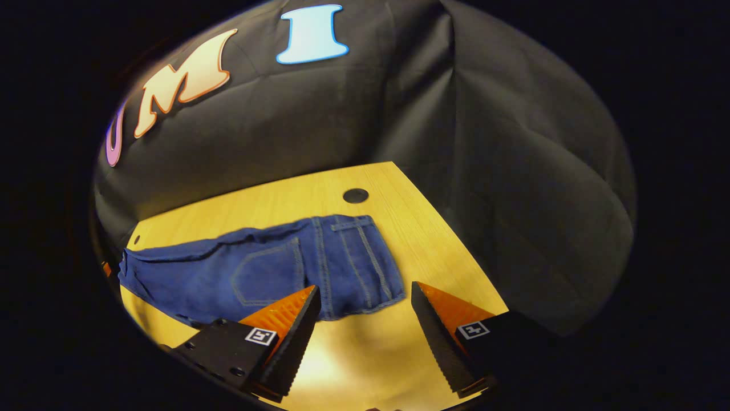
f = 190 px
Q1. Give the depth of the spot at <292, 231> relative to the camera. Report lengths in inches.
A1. 11.7

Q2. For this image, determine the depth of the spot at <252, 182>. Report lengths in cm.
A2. 45.3

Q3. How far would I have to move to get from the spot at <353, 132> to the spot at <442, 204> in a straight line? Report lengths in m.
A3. 0.471

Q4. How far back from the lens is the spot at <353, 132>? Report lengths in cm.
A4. 45.7

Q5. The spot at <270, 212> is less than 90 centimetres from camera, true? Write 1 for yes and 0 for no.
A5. 1

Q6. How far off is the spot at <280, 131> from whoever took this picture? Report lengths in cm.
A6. 38.8

